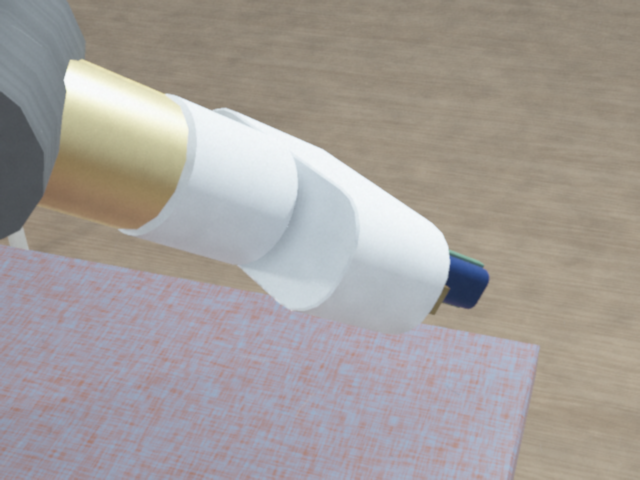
the spot at pixel 280,66 farther than the spot at pixel 237,337 by - 1.67 metres
the spot at pixel 614,28 ↔ the spot at pixel 49,201 distance - 2.29 metres
the spot at pixel 193,56 depth value - 2.35 metres
true distance the spot at pixel 310,322 to the spot at pixel 478,250 - 1.11 metres
est. distance the spot at pixel 237,337 to the spot at pixel 280,66 - 1.74 metres
the spot at pixel 49,201/the spot at pixel 478,250 farther from lens - the spot at pixel 478,250
